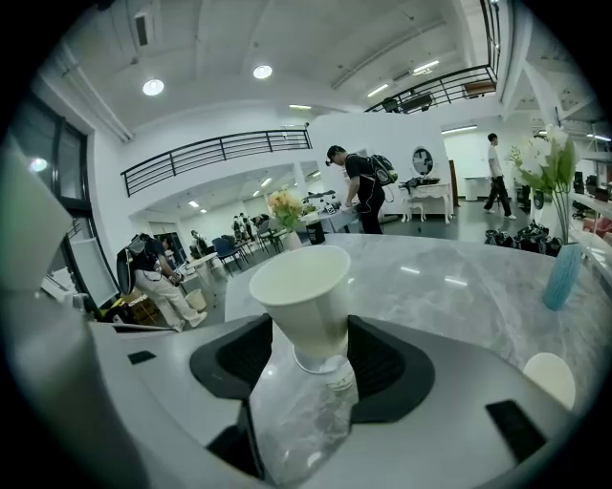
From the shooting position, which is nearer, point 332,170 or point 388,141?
point 388,141

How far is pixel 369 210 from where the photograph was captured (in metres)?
1.491

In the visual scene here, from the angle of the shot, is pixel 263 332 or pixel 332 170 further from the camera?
pixel 332 170

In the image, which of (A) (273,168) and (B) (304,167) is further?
(B) (304,167)

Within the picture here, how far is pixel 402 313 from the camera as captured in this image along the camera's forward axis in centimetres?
21.7

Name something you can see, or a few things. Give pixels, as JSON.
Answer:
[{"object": "paper cup", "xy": [304, 291]}]

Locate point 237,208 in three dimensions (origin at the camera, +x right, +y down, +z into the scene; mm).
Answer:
(-2465, -1283, 4395)

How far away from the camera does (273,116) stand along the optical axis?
10.982 ft

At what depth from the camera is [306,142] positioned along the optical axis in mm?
3915

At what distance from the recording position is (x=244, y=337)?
60 millimetres

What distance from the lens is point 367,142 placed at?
2682mm

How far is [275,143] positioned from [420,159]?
3.601m

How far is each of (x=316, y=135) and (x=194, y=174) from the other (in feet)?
11.237

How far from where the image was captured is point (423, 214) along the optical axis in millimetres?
2294

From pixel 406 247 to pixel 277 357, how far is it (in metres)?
0.463

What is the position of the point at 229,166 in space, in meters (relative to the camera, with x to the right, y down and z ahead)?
(-1.990, -1.965, 2.962)

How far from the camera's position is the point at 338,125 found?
9.834ft

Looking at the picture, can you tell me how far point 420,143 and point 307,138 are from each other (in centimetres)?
326.5
